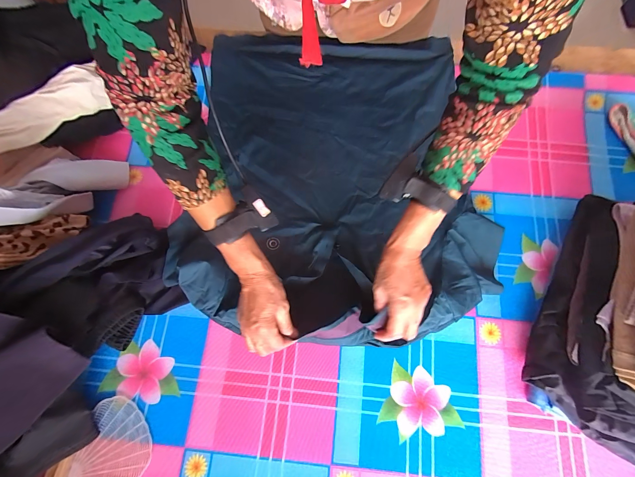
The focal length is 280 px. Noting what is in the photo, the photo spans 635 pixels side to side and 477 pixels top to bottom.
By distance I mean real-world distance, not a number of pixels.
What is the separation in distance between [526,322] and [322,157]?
484 mm

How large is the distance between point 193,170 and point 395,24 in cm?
45.2

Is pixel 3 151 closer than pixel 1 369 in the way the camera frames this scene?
No

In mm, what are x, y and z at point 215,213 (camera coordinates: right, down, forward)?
(-129, -32, 349)

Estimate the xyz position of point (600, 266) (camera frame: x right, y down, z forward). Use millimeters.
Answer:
(440, 44, 428)

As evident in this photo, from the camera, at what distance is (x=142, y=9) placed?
23.1 centimetres

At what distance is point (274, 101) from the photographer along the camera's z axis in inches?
23.28

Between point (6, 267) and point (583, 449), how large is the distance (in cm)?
90.9

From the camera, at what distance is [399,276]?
374 mm

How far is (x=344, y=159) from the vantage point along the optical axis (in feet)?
1.898

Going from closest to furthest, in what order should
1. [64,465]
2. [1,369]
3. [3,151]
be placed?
[1,369], [64,465], [3,151]

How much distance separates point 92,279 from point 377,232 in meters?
0.497

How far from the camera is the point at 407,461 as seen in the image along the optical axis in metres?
0.439

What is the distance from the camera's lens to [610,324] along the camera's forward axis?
1.227 ft

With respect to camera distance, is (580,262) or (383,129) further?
(383,129)

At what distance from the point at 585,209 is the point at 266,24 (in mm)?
780

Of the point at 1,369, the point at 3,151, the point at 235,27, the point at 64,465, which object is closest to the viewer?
the point at 1,369

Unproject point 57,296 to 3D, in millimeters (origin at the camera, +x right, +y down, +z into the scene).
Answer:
(-373, 84, 396)

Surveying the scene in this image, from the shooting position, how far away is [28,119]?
494mm

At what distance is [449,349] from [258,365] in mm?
333

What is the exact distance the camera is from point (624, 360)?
1.128 ft

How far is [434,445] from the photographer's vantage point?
0.444m
